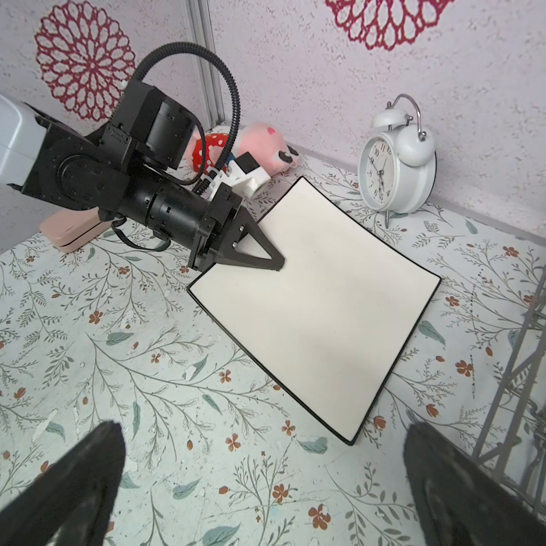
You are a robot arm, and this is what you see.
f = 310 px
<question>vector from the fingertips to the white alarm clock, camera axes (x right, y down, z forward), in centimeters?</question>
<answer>[16.8, -18.0, 29.2]</answer>
